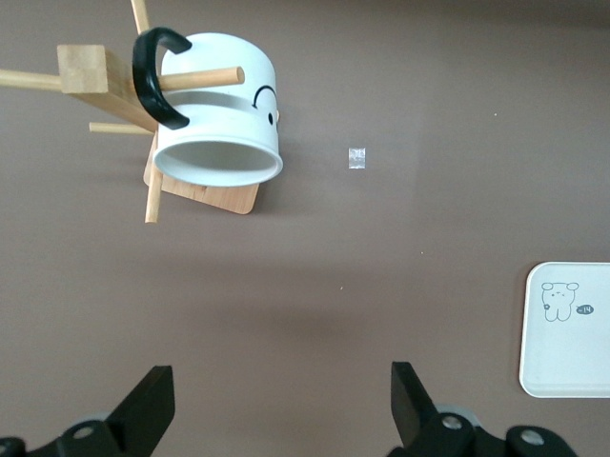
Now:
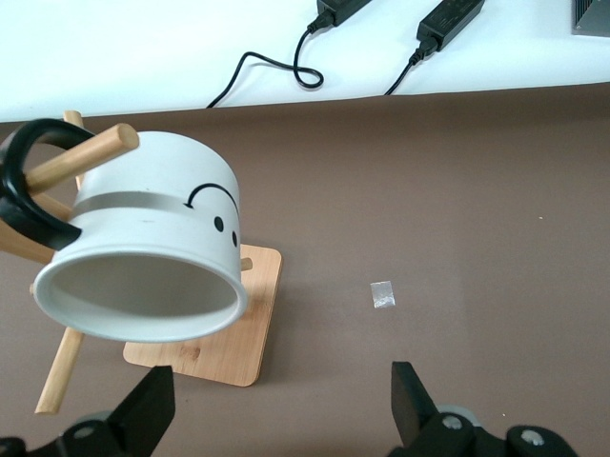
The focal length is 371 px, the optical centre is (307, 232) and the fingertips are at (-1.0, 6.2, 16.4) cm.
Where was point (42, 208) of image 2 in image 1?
[167, 102]
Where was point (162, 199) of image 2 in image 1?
[238, 101]
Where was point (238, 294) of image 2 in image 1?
[277, 166]
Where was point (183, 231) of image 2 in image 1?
[253, 127]
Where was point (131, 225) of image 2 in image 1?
[222, 120]
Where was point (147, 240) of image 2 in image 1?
[234, 133]
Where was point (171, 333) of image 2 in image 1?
[220, 180]
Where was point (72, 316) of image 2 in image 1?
[167, 167]
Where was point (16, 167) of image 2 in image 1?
[153, 71]
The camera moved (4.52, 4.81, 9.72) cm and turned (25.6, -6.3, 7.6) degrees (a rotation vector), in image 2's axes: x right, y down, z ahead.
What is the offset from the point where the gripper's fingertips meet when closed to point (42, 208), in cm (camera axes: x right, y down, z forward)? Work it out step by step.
Same point in image 1: (167, 102)
Lens distortion: small
Corrected for the turn = (167, 102) rotated by (-25.6, 6.3, -7.6) degrees = (213, 289)
Shift in x = 213 − 42 = 171 px
Pixels from centre = 213 − 307 = -94 px
Depth = (focal length × move right − pixels from centre × move ahead) / shift = (371 × 4.52 − (-94) × 9.72) / 171 = (1676.92 − (-913.68)) / 171 = 2590.6 / 171 = 15.1 cm
Right of the camera ≈ -11.0 cm
Down from the camera ≈ -1.0 cm
From the fingertips = (right, down, depth) − fingertips = (-11.0, -1.0, 15.1) − (-1.0, 6.2, 16.4) = (-10.0, -7.2, -1.3) cm
Is that point where the fingertips would close? no
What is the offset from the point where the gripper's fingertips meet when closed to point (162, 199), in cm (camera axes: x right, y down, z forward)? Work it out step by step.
Same point in image 1: (238, 101)
Lens distortion: small
Corrected for the turn = (238, 101) rotated by (-25.6, 6.3, -7.6) degrees = (277, 279)
Shift in x = 277 − 162 = 115 px
Pixels from centre = 277 − 307 = -30 px
Depth = (focal length × move right − pixels from centre × move ahead) / shift = (371 × 4.52 − (-30) × 9.72) / 115 = (1676.92 − (-291.6)) / 115 = 1968.52 / 115 = 17.1 cm
Right of the camera = (x − centre x) × depth / focal length = (162 − 307) × 17.1 / 371 = -6.7 cm
Down from the camera = (y − centre y) × depth / focal length = (199 − 232) × 17.1 / 371 = -1.5 cm
From the fingertips = (right, down, depth) − fingertips = (-6.7, -1.5, 17.1) − (-1.0, 6.2, 16.4) = (-5.7, -7.7, 0.7) cm
Is that point where the fingertips would close? no
